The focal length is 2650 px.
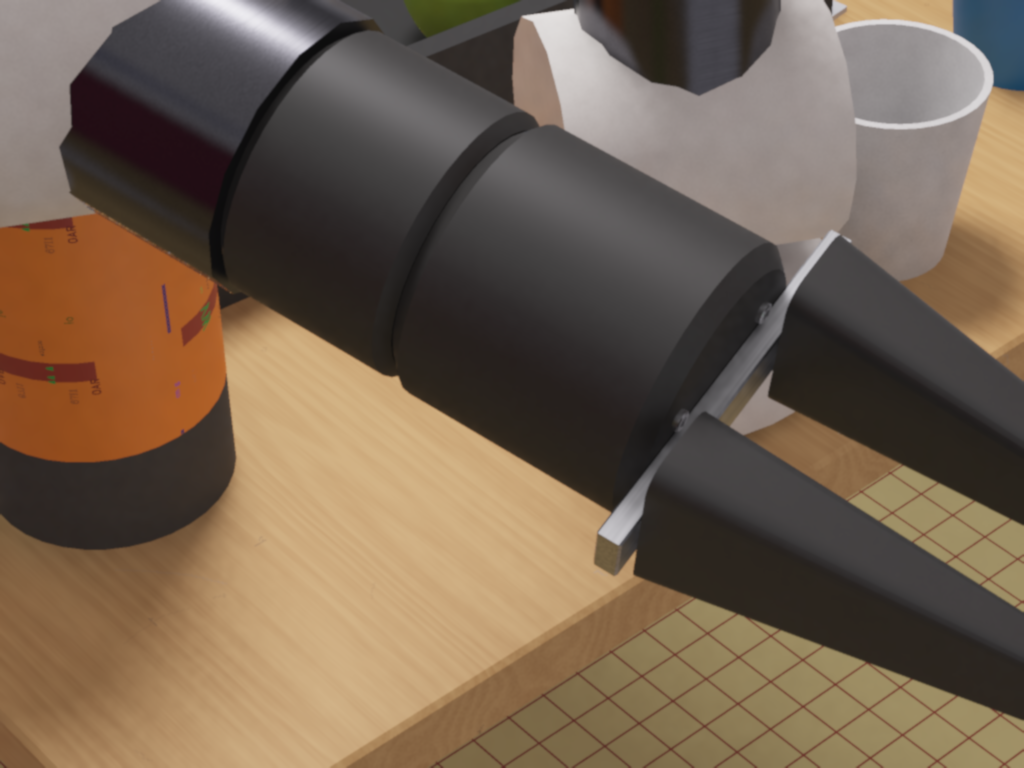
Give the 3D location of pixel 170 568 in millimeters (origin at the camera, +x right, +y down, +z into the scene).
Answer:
(-116, 63, 898)

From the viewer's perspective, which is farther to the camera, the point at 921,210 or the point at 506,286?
the point at 921,210

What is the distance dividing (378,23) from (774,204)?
31.5cm

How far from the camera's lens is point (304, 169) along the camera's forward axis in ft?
1.851

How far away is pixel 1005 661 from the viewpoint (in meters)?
0.524

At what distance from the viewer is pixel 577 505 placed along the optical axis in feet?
3.012

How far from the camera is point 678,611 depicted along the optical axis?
1913mm

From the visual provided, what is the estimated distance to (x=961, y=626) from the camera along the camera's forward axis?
0.524m

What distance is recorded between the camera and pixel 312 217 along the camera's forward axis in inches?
22.21

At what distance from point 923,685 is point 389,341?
4.384 ft

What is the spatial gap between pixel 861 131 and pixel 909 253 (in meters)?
0.065

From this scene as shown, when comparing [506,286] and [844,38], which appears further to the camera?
[844,38]

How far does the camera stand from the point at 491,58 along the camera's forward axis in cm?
102.4

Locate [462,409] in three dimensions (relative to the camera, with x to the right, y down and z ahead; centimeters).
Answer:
(-1.1, 0.5, 56.8)

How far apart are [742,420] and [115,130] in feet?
1.310

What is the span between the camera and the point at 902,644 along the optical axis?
0.536m

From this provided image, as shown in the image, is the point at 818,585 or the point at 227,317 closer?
the point at 818,585
